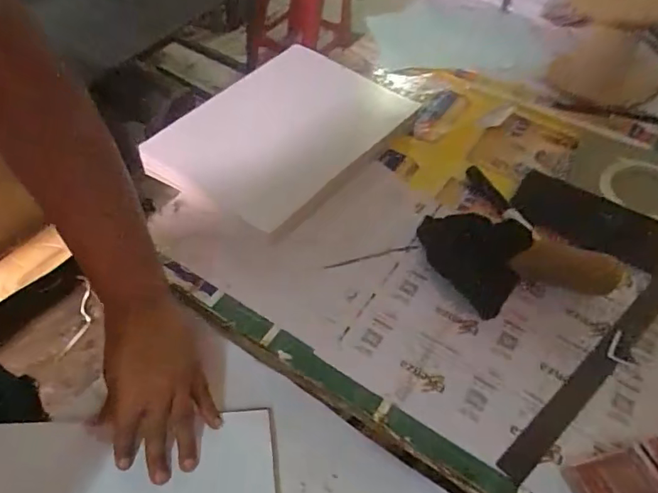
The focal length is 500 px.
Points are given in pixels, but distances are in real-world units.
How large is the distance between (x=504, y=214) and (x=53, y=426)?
0.505 m

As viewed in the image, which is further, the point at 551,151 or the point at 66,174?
the point at 551,151

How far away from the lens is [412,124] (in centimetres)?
68.6

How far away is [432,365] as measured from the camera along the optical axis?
473 millimetres

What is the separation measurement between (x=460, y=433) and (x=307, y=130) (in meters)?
0.388

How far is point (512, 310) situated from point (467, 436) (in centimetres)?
14.4

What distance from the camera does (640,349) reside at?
51.4 centimetres

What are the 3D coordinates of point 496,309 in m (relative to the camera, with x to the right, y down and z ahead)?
(0.162, 0.065, 0.520)

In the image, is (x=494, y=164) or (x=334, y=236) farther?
(x=494, y=164)

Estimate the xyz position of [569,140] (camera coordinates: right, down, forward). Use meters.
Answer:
(0.301, -0.132, 0.709)

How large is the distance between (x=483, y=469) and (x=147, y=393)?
11.34 inches

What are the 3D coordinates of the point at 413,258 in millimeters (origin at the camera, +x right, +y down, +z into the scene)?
(87, 15, 555)

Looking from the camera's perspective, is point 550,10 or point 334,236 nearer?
point 334,236

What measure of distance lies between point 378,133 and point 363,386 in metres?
0.314

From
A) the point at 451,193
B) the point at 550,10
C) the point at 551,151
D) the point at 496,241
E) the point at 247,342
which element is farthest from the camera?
the point at 550,10

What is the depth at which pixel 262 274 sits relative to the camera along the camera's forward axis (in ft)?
1.719

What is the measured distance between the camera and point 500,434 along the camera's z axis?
0.439 m

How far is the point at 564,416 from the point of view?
457 mm

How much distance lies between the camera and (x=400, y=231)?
574mm

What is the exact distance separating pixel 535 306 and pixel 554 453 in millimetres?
145

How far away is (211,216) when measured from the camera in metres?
0.560

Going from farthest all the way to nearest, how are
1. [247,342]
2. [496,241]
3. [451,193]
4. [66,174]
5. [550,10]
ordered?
[550,10] > [451,193] > [496,241] > [247,342] > [66,174]

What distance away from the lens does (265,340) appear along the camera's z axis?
0.470 metres
